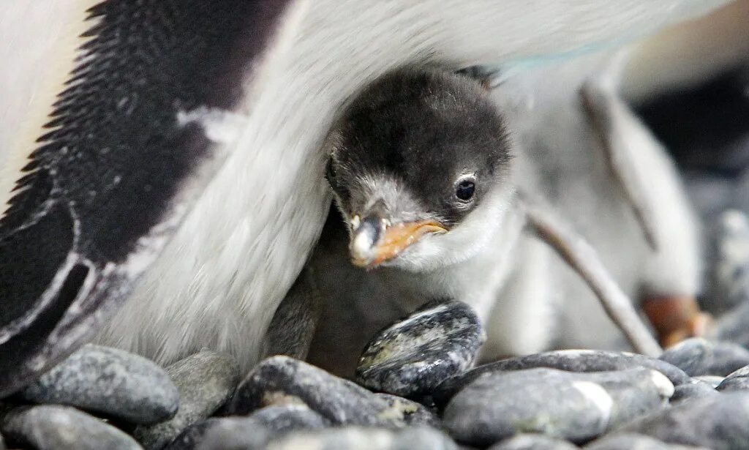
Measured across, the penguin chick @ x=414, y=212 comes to 8.5cm.
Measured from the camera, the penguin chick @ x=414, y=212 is 38.1cm away.
